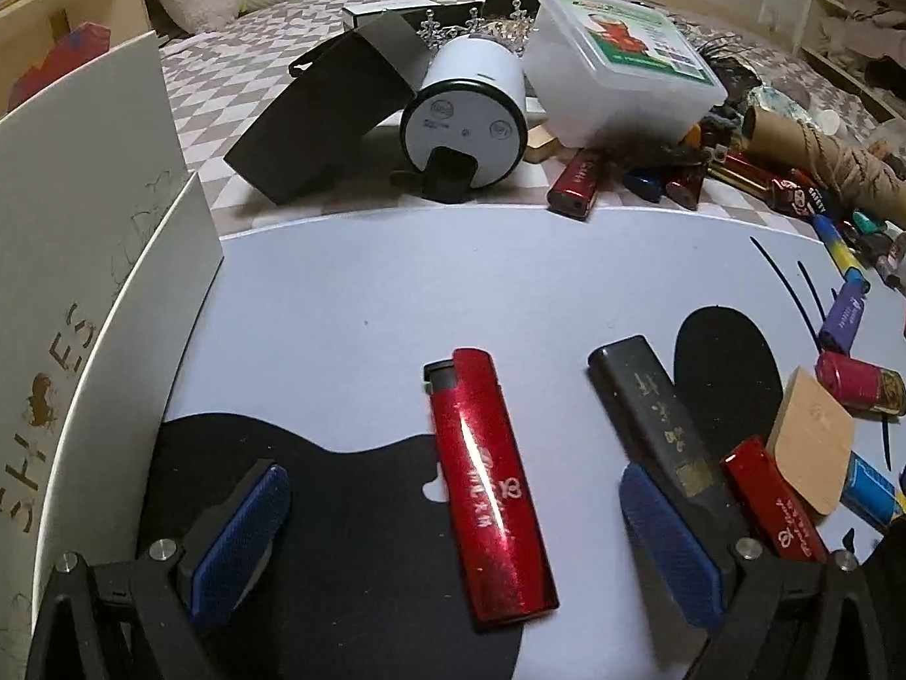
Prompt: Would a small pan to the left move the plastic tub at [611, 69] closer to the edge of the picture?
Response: yes

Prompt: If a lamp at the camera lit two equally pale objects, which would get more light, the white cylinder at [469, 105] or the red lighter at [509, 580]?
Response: the red lighter

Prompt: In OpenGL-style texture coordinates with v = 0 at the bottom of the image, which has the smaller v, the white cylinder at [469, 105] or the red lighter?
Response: the red lighter

